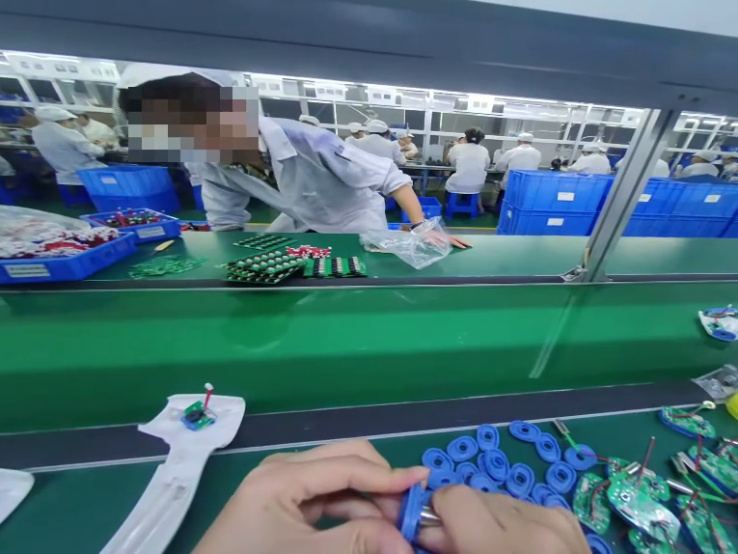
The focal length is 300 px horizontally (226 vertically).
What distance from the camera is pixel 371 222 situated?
118.8cm

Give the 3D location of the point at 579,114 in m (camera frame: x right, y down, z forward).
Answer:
(2.559, -2.656, 2.996)

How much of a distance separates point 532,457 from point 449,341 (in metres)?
0.680

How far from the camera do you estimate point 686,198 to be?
1.587 meters

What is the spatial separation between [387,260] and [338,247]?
14.0 cm

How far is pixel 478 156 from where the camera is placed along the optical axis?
9.184 feet

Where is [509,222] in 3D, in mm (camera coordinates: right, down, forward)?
(977, -502, 1912)

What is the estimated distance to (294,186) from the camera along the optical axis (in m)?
0.947

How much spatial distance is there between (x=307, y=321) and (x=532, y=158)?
124.85 inches

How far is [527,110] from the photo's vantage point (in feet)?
11.210

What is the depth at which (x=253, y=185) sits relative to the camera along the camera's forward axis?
996mm

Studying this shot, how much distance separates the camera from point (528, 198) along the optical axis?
5.451 feet

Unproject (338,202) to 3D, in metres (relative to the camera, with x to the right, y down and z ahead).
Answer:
(-0.098, -0.337, 1.045)

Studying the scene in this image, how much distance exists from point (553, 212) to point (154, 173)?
3879 mm

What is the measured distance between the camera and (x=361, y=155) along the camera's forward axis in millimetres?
834

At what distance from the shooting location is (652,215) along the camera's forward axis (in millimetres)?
1648
